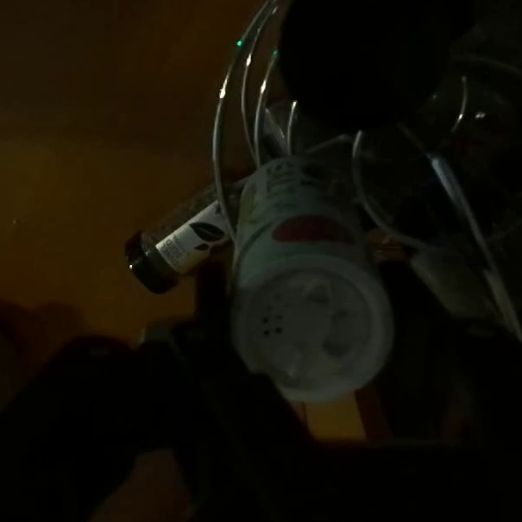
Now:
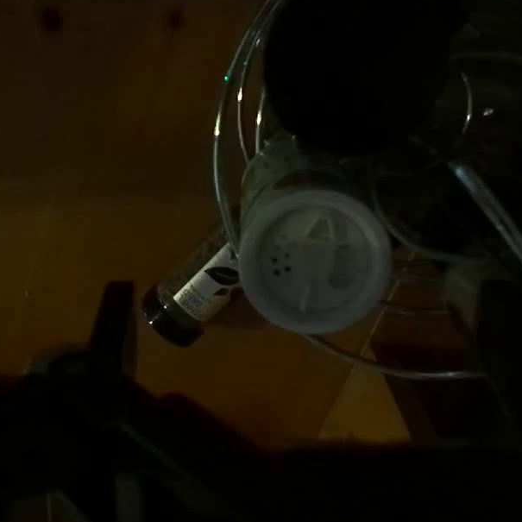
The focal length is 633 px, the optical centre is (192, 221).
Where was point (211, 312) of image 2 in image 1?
[190, 265]
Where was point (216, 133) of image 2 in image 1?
[222, 95]
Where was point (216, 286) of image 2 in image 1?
[198, 241]
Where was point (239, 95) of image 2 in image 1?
[248, 60]
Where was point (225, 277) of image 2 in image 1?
[208, 233]
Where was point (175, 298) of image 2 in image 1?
[157, 247]
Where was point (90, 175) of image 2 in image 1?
[92, 116]
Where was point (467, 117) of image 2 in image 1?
[458, 116]
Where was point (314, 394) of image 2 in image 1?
hidden
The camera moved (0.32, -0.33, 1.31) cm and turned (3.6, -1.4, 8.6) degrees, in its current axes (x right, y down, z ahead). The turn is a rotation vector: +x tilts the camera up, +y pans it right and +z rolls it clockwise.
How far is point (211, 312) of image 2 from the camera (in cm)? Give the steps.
In image 1: (190, 265)
Lens distortion: small
Corrected for the turn = (190, 265) rotated by (-3.6, 1.4, -8.6) degrees = (215, 304)
Shift in y = 304 - 312 = -8 px, too small to triangulate
Depth by eye ≈ 39.5 cm
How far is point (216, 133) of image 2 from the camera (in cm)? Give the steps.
In image 1: (222, 95)
Lens distortion: small
Corrected for the turn = (222, 95) rotated by (-3.6, 1.4, -8.6) degrees = (221, 131)
Shift in x = 221 - 216 = 5 px, too small to triangulate
Depth by eye ≈ 38.4 cm
